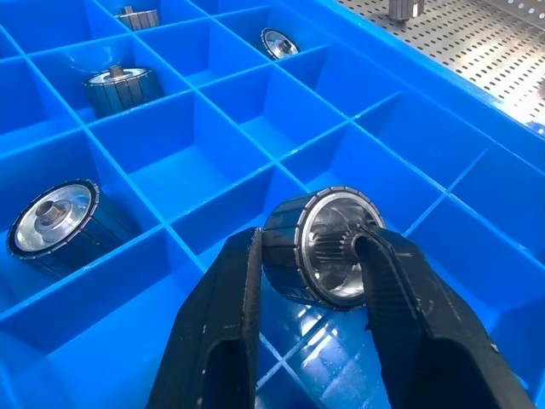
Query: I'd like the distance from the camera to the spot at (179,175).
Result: ~168 mm
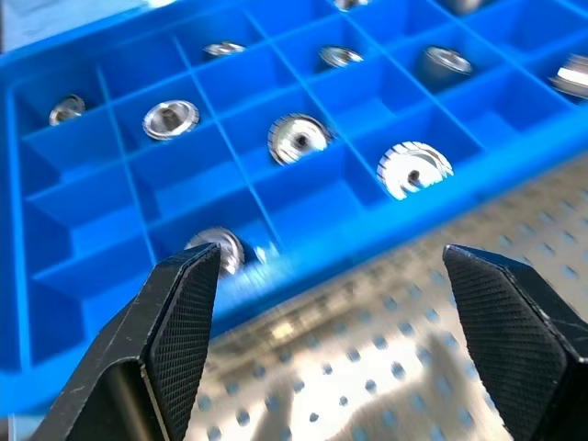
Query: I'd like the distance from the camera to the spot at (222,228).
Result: ~176 mm
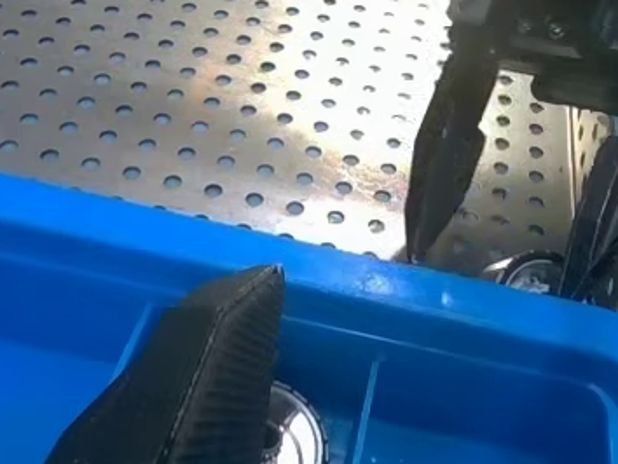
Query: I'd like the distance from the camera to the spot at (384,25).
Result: ~336 mm
